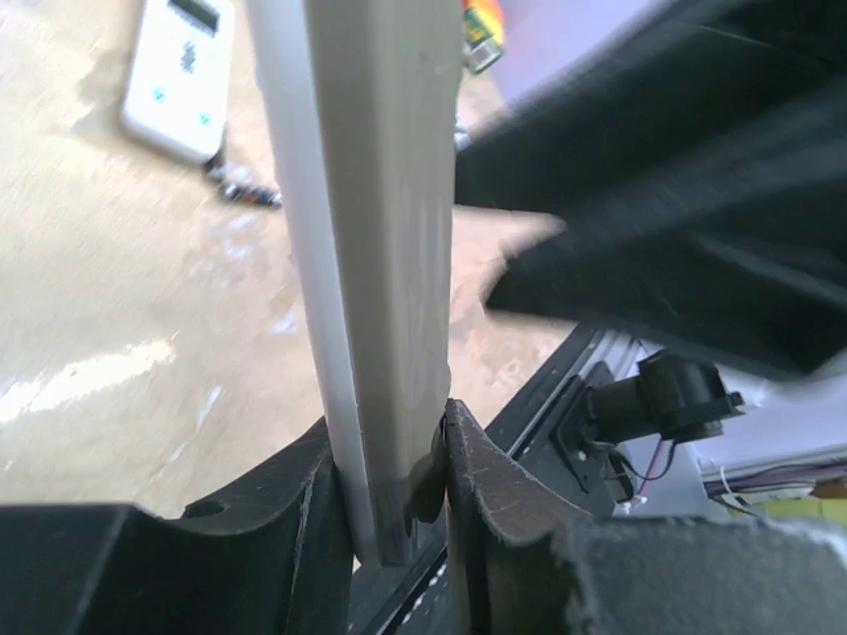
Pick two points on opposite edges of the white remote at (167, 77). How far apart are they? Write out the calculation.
Physical size ≈ 5.6 cm
Edges: (130, 74), (228, 83)
Size in pixels = √((228 − 130)² + (83 − 74)²) = 98 px
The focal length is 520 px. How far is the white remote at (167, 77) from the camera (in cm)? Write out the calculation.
Distance = focal length × physical size ÷ size in pixels = 520 × 5.6 ÷ 98 = 29.7 cm
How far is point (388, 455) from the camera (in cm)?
9.2
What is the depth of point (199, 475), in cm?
23.8
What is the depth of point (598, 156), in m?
0.11
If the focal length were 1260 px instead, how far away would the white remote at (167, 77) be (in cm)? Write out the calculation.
Distance = focal length × physical size ÷ size in pixels = 1260 × 5.6 ÷ 98 = 72.0 cm
